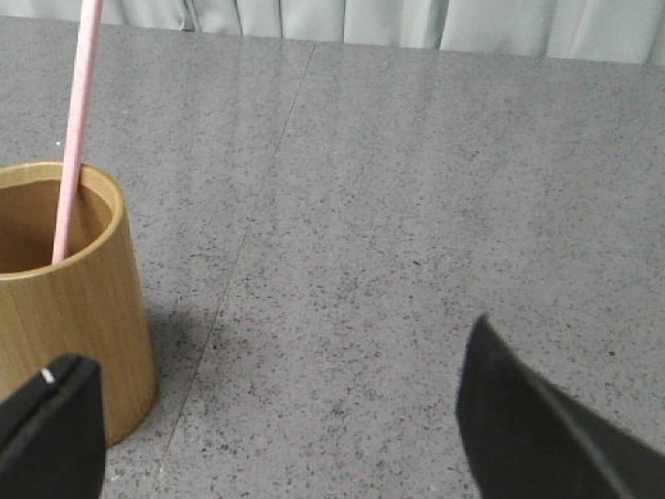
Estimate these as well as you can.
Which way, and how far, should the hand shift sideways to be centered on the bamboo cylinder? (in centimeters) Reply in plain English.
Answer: About 9.9 centimetres to the left.
